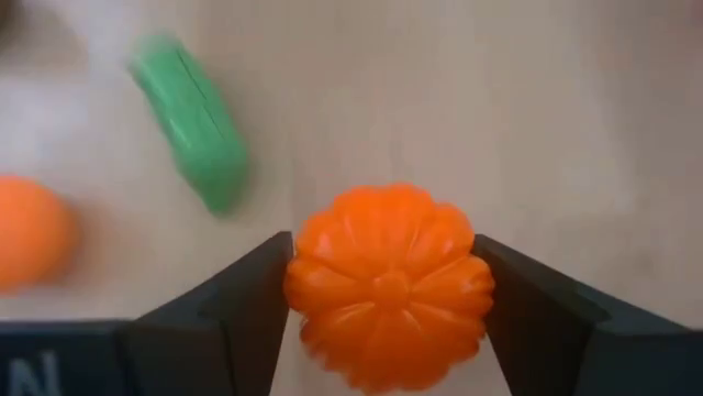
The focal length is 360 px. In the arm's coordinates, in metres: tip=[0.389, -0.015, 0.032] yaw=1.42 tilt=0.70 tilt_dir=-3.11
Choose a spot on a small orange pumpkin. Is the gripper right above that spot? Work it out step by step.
Small orange pumpkin: at (387, 283)
Where the gripper would land: (384, 254)
Error right in the image ≈ 0.002 m
Error up in the image ≈ -0.011 m
Image right, in the arm's axes = (cos(yaw), sin(yaw)) = (cos(1.42), sin(1.42)) = (0.150, 0.989)
Image up, in the arm's axes = (-sin(yaw), cos(yaw)) = (-0.989, 0.150)
Move = error right * image right + error up * image up = 0.002 * (0.150, 0.989) + (-0.011) * (-0.989, 0.150) = (0.011, 0.000) m
New position = tip + move = (0.389, -0.015) + (0.011, 0.000) = (0.400, -0.015) m
Length of the move = sqrt(0.011^2 + 0.000^2) = 0.011 m
Lined up (within 0.02 m)? 0.011 < 0.02, so yes
